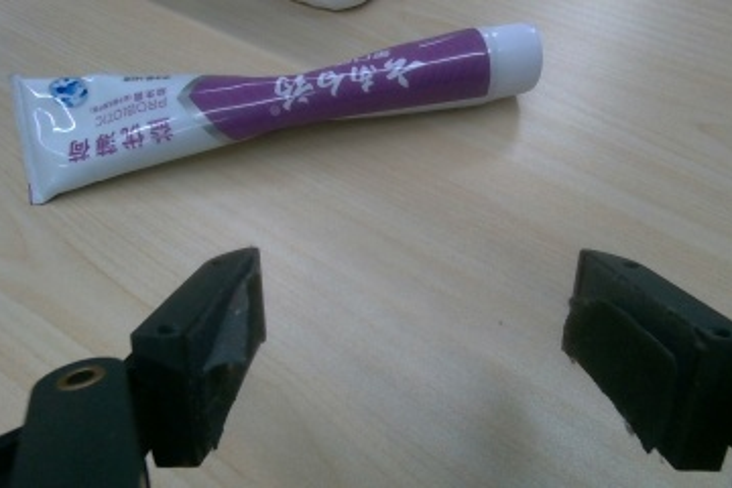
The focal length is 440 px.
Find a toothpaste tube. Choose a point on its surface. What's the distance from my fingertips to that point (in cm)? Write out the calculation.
Where the fingertips would meet: at (410, 269), depth ≈ 11.2 cm
Toothpaste tube: at (108, 125), depth ≈ 15.5 cm
Forward = object depth − fingertip depth = 15.5 − 11.2 = 4.3 cm
Right of the fingertips ≈ -10.3 cm
Down from the fingertips ≈ -4.9 cm
Total distance = √(forward² + right² + down²) = √(4.3² + (-10.3)² + (-4.9)²) = 12.2 cm
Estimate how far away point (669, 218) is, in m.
0.160
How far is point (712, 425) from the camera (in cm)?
6.5
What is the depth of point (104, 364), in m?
0.064
